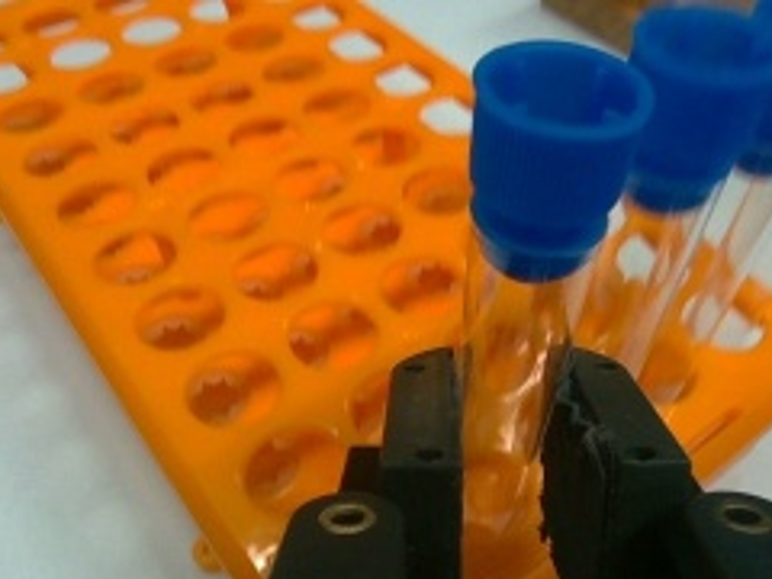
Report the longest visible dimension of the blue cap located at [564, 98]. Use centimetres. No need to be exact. roughly 2 cm
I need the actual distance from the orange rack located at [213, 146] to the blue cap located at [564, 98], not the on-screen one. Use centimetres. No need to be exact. roughly 14 cm
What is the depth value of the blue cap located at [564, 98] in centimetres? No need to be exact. roughly 6 cm
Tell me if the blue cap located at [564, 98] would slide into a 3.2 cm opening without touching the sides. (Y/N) Y
